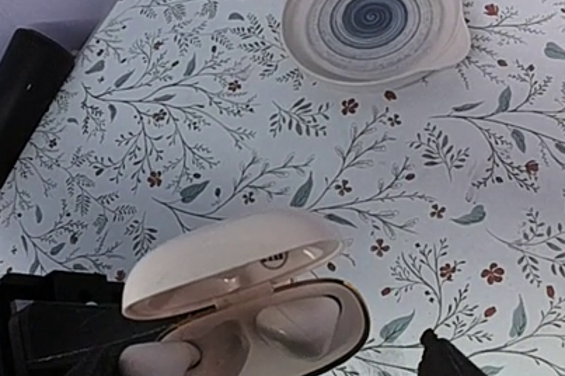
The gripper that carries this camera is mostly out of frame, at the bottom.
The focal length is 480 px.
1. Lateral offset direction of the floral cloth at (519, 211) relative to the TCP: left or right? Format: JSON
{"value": "right"}
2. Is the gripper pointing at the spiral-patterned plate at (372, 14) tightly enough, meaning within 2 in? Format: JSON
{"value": false}
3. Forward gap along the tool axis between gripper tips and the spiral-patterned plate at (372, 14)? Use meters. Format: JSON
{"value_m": 0.41}
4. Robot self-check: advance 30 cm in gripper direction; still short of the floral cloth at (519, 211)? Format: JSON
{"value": false}
